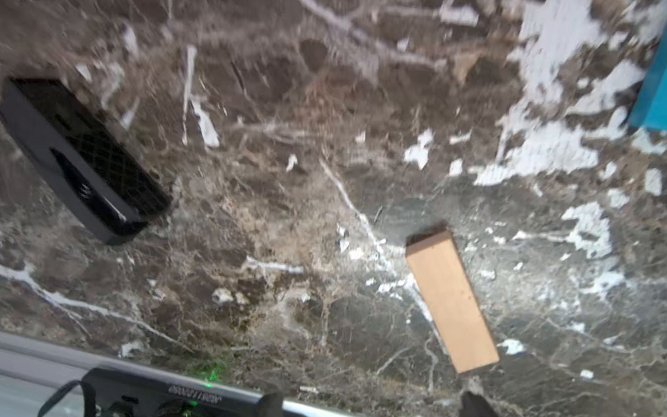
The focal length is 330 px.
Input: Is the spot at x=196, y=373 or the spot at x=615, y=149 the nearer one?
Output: spot at x=615, y=149
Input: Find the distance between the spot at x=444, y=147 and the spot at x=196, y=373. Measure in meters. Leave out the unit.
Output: 0.261
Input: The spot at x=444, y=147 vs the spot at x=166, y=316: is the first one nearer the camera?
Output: Yep
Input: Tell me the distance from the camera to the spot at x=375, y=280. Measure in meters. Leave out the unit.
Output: 0.229
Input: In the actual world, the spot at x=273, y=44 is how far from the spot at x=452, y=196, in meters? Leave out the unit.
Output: 0.135
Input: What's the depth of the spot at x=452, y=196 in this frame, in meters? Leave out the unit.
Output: 0.202
